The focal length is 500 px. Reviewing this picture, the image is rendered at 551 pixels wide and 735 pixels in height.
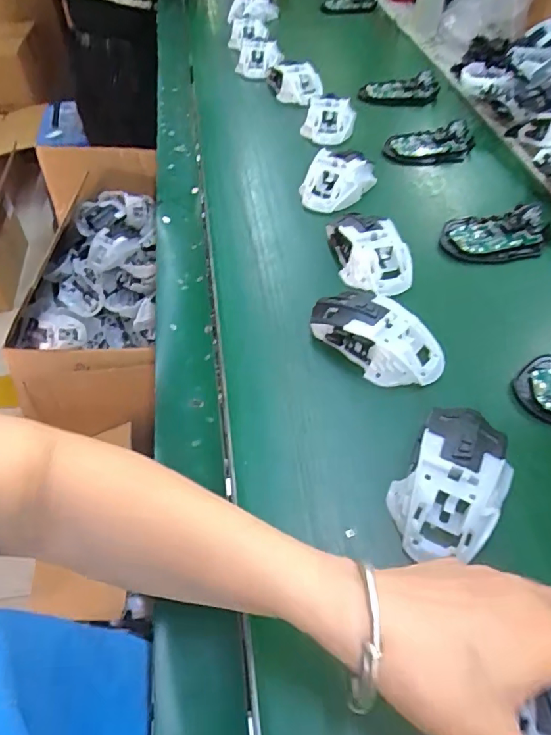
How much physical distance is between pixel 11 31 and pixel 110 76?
3.064ft

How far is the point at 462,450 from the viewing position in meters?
0.324

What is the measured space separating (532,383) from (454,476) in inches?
5.15

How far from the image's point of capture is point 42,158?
104.1cm

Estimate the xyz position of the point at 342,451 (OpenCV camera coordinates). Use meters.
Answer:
(0.050, 0.062, 0.374)

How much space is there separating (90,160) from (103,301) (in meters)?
0.321

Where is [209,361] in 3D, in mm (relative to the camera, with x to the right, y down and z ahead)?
(-55, -5, 420)

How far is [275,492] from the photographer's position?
0.351 metres

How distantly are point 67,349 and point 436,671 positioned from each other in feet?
2.704

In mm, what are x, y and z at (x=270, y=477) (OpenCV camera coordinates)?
(-4, 79, 361)

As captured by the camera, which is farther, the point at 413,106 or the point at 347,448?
the point at 413,106

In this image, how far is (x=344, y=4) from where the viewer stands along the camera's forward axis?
988mm

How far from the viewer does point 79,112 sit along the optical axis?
51.10 inches

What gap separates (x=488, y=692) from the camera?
0.198 m

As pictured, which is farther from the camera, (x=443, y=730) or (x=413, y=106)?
(x=413, y=106)

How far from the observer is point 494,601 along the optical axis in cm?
21.9

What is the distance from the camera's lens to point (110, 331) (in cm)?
96.2

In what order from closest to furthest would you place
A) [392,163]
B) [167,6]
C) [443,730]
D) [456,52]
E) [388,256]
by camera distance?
[443,730], [388,256], [392,163], [456,52], [167,6]

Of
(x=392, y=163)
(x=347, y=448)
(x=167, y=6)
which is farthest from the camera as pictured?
(x=167, y=6)

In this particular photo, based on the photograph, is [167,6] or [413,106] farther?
[167,6]

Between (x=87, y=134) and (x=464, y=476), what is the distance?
4.440 ft

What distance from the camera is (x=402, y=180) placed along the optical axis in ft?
1.962

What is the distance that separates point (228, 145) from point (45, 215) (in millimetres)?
1327
